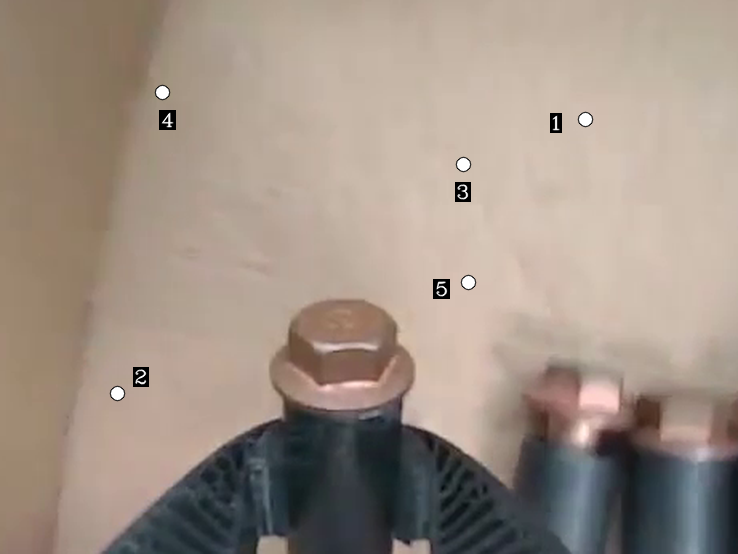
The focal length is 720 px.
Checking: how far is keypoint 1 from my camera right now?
15.4 centimeters

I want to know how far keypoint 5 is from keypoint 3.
2.6 centimeters

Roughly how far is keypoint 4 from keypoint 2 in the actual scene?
6.9 centimeters

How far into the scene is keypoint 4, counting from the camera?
17.2 centimeters

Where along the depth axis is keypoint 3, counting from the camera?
15.9 centimeters

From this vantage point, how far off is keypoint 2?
16.9 centimeters

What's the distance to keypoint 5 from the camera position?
15.6 centimeters

